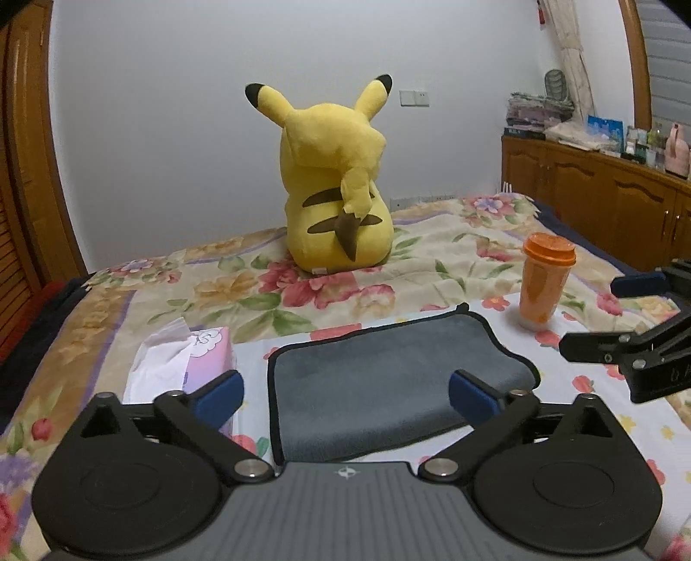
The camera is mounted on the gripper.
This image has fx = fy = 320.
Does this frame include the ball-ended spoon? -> no
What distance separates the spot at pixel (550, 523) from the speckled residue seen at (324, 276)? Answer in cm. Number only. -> not in this picture
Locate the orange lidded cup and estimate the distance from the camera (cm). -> (542, 281), 38.8 centimetres
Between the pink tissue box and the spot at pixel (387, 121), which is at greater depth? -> spot at pixel (387, 121)
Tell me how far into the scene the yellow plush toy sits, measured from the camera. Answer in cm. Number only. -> 60.2
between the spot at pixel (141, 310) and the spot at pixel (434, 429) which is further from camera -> spot at pixel (141, 310)
